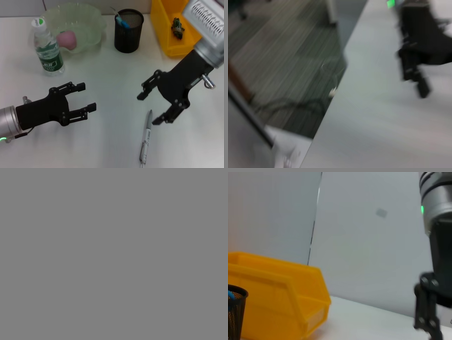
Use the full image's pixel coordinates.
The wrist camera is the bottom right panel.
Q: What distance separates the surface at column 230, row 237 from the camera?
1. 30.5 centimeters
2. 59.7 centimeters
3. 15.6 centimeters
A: 2.
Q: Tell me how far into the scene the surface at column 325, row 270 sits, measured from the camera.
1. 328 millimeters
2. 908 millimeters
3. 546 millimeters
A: 2.
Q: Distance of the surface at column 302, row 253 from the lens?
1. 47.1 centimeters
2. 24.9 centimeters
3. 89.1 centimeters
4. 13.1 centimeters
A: 3.
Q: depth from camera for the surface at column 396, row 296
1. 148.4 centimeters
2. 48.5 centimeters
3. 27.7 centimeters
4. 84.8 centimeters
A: 4.
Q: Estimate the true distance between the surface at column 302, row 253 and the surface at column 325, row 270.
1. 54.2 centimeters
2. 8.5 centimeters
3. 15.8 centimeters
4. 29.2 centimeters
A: 2.
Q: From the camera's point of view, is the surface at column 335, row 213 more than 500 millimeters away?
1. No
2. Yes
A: 2.
